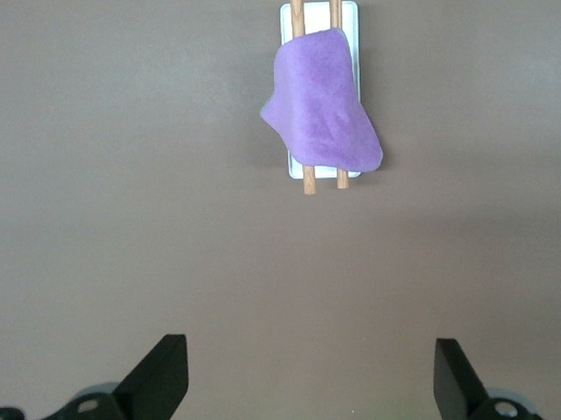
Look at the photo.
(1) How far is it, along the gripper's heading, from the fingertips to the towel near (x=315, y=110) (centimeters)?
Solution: 32.3 centimeters
